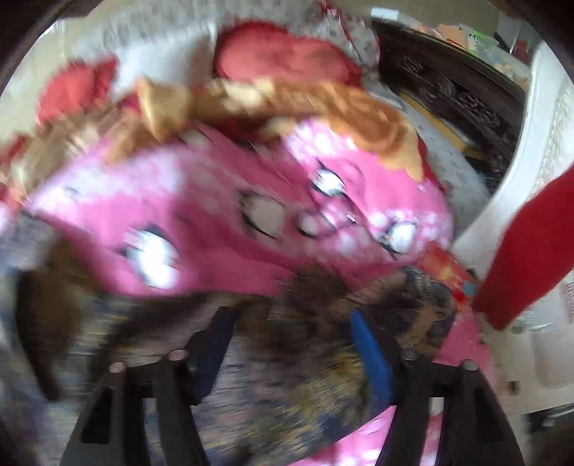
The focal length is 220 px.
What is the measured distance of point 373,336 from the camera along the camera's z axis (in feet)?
0.278

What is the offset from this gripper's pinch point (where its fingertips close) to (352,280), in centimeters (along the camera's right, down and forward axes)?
(6.1, -1.1, 8.2)

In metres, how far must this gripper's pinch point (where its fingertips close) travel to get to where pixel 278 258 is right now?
0.067

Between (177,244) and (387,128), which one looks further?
(387,128)

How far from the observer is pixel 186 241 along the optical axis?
13.2 centimetres

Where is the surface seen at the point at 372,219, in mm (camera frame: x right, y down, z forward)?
(95, -40, 237)

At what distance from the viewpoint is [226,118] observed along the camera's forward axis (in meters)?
0.242

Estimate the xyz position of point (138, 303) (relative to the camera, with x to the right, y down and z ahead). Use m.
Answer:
(-0.100, 0.033, 0.119)

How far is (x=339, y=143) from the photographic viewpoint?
23.4 cm

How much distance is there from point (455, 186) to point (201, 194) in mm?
439

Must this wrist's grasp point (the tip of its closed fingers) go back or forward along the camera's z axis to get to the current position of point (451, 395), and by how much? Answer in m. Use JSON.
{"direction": "back", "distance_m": 0.082}

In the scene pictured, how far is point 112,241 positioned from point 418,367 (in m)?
0.189

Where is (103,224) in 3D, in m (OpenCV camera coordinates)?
(-0.140, -0.023, 0.122)

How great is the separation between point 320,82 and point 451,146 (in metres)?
0.457

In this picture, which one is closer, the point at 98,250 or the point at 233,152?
the point at 98,250

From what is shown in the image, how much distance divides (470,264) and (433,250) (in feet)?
0.258

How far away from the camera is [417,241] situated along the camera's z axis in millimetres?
245

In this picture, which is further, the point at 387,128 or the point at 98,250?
the point at 387,128

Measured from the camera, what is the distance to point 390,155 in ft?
0.712

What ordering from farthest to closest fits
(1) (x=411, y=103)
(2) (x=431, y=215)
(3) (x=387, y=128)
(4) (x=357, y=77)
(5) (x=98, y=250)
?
(1) (x=411, y=103)
(4) (x=357, y=77)
(2) (x=431, y=215)
(3) (x=387, y=128)
(5) (x=98, y=250)

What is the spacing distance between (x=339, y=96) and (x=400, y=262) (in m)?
0.216

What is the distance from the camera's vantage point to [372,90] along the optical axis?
1.719 feet

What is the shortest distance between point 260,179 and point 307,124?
0.370ft

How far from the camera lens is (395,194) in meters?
0.229

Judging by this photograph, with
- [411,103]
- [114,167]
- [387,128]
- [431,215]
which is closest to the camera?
[114,167]

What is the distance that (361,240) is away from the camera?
224 millimetres

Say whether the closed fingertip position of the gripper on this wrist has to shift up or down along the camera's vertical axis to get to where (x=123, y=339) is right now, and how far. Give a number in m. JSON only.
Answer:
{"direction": "down", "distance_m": 0.020}
